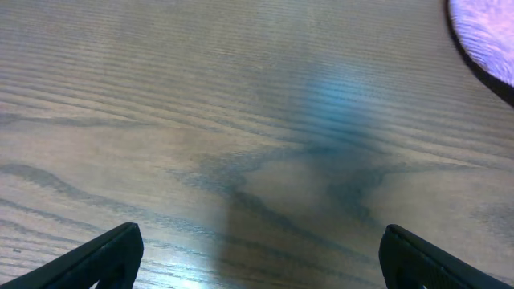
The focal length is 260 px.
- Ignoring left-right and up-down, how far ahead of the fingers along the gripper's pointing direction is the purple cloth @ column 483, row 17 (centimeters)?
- 20 cm.
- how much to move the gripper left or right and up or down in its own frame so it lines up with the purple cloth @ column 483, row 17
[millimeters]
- Right: 210 mm, then up: 73 mm.
